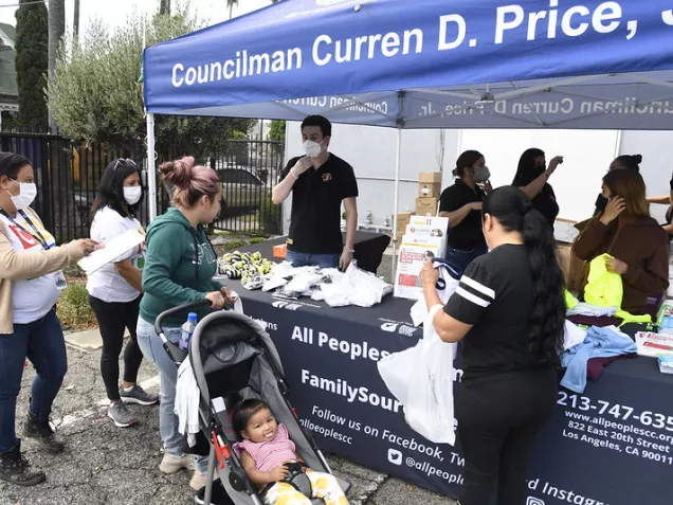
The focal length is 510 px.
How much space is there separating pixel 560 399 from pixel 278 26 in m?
2.38

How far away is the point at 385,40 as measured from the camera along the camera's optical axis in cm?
245

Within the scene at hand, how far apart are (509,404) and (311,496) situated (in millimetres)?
910

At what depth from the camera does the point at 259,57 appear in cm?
294

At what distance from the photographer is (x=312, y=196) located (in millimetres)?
3814

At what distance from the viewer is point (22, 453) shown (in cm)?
313

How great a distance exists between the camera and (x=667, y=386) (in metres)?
2.16

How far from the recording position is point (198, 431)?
7.56 feet

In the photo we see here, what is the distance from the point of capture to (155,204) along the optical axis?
396 cm

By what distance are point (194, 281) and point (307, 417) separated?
1.19 meters

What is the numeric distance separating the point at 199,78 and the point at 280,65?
2.29 feet

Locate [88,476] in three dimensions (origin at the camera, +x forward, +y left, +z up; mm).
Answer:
(2939, 1418, -1282)

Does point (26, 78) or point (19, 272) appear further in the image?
point (26, 78)

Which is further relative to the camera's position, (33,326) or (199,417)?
(33,326)

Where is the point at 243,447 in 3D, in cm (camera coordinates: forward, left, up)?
(235, 42, -89)

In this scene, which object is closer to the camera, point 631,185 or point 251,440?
point 251,440

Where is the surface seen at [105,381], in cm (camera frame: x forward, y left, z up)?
(350, 157, -88)

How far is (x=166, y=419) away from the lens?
2867 millimetres

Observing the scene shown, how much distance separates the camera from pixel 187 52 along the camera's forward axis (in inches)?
130

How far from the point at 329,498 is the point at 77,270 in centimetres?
640

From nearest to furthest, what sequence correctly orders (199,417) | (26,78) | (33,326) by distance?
(199,417)
(33,326)
(26,78)

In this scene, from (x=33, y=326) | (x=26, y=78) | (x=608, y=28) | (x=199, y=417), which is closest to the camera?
(x=608, y=28)

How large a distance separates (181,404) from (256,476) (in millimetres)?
453
